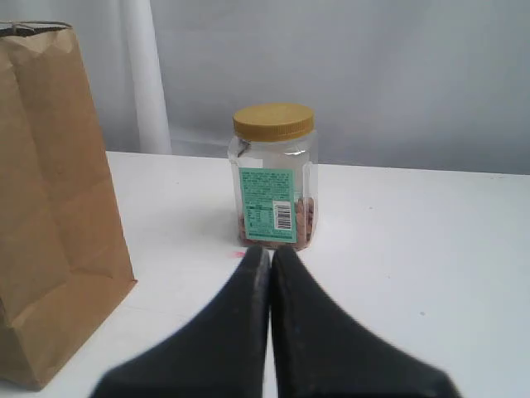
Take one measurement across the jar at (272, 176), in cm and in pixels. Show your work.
Real span ≈ 17.3 cm
Edge pixels: (272, 103), (272, 247)
Span in the image = 247 - 103 = 144 px
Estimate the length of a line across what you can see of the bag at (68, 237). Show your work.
Real span ≈ 28.8 cm
Edge pixels: (68, 25), (68, 360)
Span in the image = 360 - 25 = 335 px
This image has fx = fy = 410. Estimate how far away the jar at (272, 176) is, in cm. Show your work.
Distance from the camera = focal length × real span / span in the image = 410 × 17.3 / 144 = 49.3 cm
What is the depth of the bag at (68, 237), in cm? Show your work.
Distance from the camera = focal length × real span / span in the image = 410 × 28.8 / 335 = 35.2 cm
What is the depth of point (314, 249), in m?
0.493
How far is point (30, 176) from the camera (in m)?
0.314
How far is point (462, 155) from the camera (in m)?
0.755
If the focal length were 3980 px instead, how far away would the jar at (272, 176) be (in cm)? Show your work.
Distance from the camera = focal length × real span / span in the image = 3980 × 17.3 / 144 = 478.2 cm
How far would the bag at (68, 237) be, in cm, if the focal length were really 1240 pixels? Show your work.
Distance from the camera = focal length × real span / span in the image = 1240 × 28.8 / 335 = 106.6 cm
